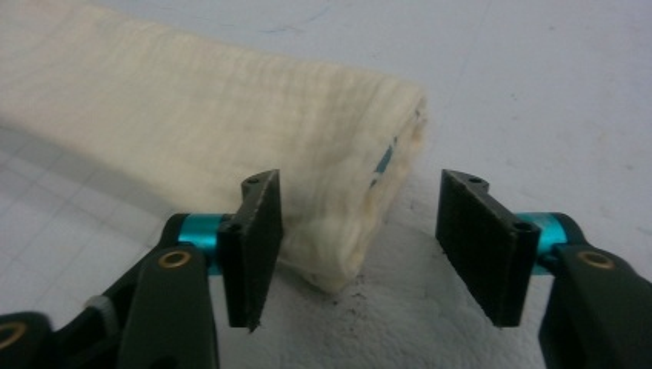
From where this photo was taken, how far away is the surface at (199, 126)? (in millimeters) 116
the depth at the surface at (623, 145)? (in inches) 4.7
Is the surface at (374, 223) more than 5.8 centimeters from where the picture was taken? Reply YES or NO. YES
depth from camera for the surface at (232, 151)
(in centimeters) 10.7
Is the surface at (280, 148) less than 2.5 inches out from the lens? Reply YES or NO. NO
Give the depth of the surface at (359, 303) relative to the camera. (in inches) 3.9
